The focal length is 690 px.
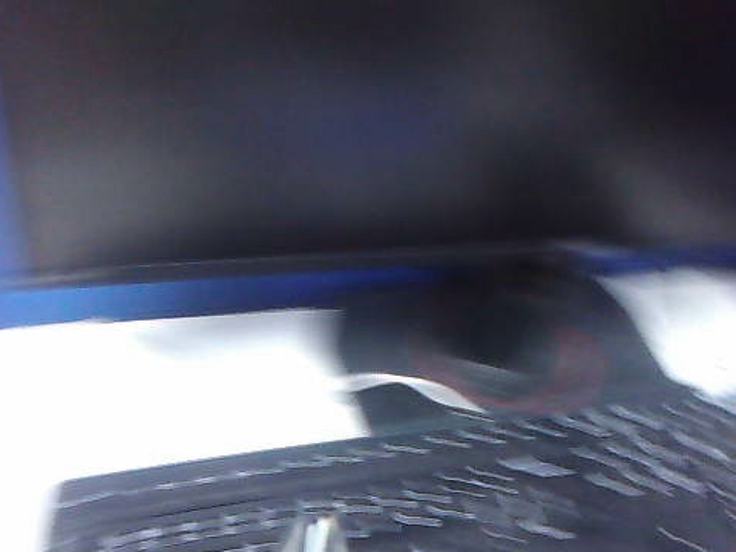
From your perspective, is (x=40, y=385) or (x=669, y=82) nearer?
(x=669, y=82)

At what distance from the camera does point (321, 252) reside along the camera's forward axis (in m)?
0.376

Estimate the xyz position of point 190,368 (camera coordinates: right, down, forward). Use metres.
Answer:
(-0.121, 0.063, 0.484)

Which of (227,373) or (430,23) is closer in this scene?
(430,23)

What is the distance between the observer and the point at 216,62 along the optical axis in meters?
0.298

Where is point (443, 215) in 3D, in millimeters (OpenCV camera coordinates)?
(42, -33, 380)

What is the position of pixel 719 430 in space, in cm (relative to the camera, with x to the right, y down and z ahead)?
(21.2, 9.3, 42.1)

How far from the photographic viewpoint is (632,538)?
360 millimetres

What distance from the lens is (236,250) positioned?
363 millimetres

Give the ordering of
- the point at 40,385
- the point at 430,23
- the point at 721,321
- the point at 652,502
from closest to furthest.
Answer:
the point at 430,23 < the point at 652,502 < the point at 40,385 < the point at 721,321

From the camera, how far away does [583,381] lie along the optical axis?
0.448m

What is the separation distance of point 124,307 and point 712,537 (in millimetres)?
405

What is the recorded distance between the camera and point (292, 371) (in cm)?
48.2

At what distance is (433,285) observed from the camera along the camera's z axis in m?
0.538

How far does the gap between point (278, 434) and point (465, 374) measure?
0.133 metres

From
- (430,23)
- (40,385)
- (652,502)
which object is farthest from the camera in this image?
(40,385)

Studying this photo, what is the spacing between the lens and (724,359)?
0.533m

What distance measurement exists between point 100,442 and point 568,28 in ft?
1.157

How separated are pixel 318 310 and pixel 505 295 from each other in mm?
143

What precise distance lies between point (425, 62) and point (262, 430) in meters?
0.247

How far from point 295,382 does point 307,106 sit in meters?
0.215

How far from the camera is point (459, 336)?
499 millimetres

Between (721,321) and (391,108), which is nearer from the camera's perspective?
(391,108)
